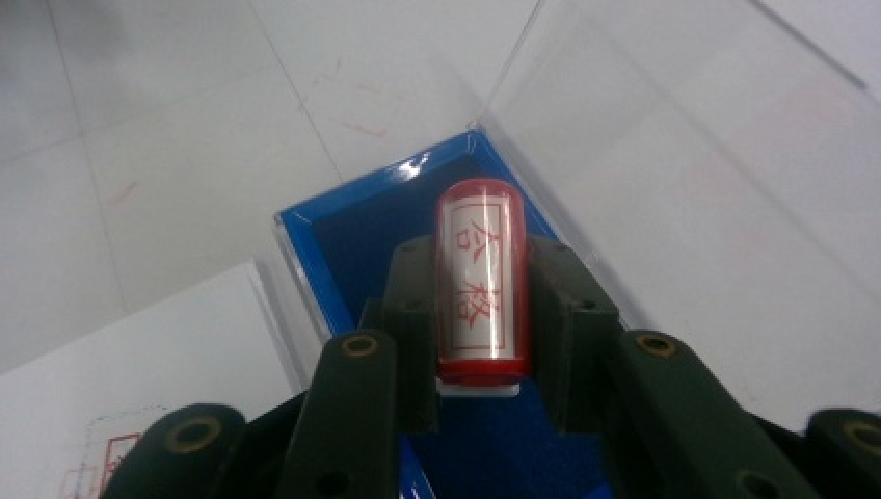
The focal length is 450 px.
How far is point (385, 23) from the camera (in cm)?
22.4
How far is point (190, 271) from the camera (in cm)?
16.9
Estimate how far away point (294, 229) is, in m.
0.158
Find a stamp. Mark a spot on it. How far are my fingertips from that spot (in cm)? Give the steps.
Where the fingertips would meet: at (475, 283), depth ≈ 11.2 cm
Stamp: at (478, 281), depth ≈ 9.3 cm
Ahead = object depth - fingertip depth = 9.3 - 11.2 = -1.9 cm
Right of the fingertips ≈ -0.1 cm
Down from the fingertips ≈ -0.2 cm
Straight-line distance = √(ahead² + right² + down²) = √((-1.9)² + (-0.1)² + (-0.2)²) = 1.9 cm
